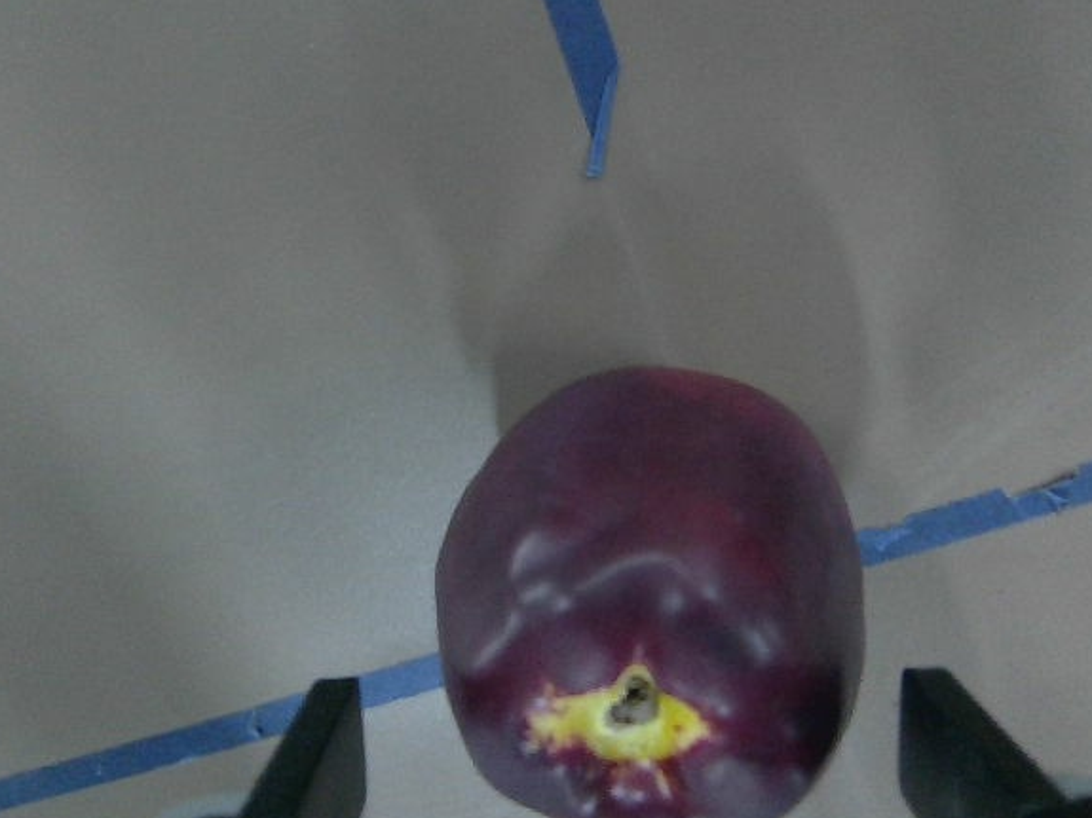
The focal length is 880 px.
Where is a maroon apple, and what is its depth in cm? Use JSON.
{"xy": [652, 613], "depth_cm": 12.3}
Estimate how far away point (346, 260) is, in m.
0.187
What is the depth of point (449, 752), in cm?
22.6
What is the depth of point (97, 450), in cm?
20.6
